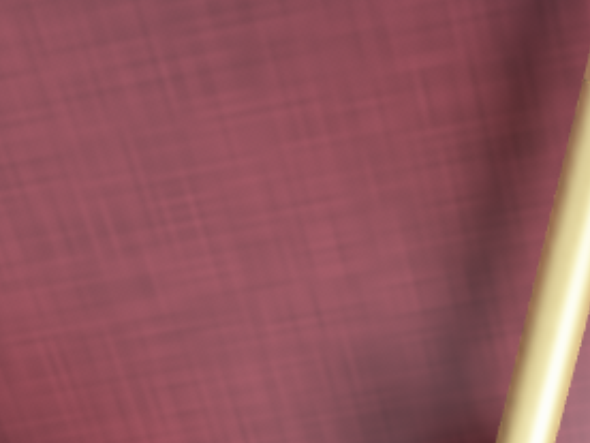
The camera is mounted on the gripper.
Estimate, in the real 3D scene, the distance from the point at (332, 330) to the point at (330, 140). I need it in millimeters. Around 26 millimetres.
What's the distance to the point at (332, 330) from the camera position? I need it in millimeters. Around 161 millimetres.
What's the as-the-crow-flies distance from the point at (204, 90) to the point at (246, 315)? I need it in millimeters. Around 31 millimetres.
Depth estimate for the point at (330, 140), please. I need it in millimeters. Around 151 millimetres.
From this vantage point, how far off is the point at (204, 90)? I need it in millimeters. Around 151 millimetres.
Along the viewing direction, how far away is the point at (246, 315)? I need it in millimeters. Around 162 millimetres.
